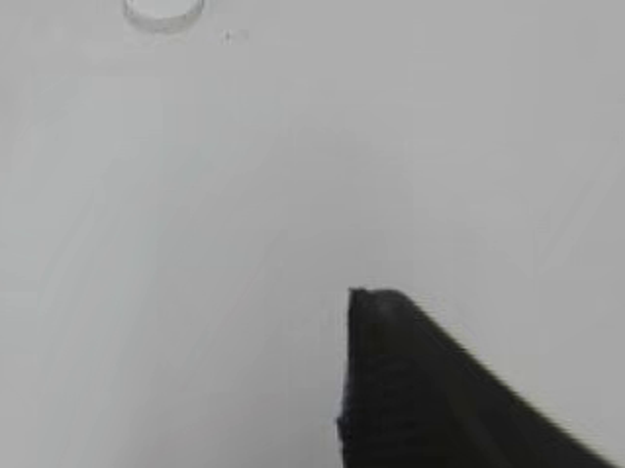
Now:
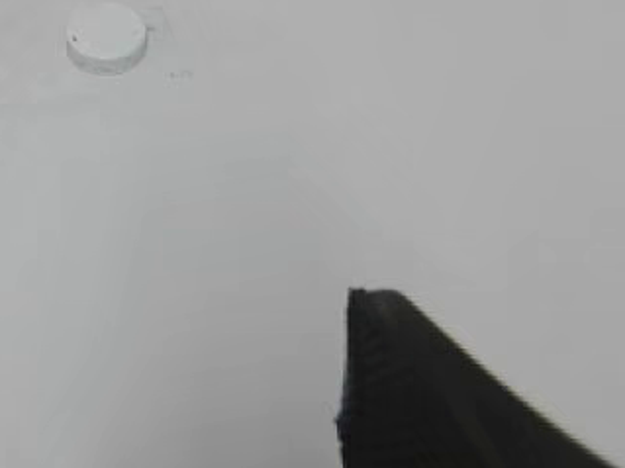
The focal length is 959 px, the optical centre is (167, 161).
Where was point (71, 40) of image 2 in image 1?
[125, 2]
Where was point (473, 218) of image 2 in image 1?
[523, 201]
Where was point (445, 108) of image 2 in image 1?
[502, 88]
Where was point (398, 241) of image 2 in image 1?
[444, 221]
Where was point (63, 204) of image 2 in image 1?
[108, 165]
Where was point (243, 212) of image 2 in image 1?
[288, 183]
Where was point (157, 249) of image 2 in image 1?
[199, 215]
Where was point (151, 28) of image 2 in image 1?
out of view
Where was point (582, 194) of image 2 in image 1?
out of view
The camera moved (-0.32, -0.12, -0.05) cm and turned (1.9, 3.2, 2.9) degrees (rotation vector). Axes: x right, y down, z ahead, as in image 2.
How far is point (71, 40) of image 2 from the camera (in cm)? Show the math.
In image 1: (125, 2)
Lens distortion: small
Without the rotation = (125, 2) rotated by (-1.9, -3.2, -2.9) degrees = (64, 38)
Parallax in x = 64 - 71 = -7 px, too small to triangulate
Estimated depth ≈ 45.6 cm
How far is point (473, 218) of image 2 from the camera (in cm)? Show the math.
In image 1: (523, 201)
Lens distortion: small
Without the rotation = (523, 201) rotated by (-1.9, -3.2, -2.9) degrees = (466, 215)
Parallax in x = 466 - 473 = -7 px, too small to triangulate
Estimated depth ≈ 41.3 cm
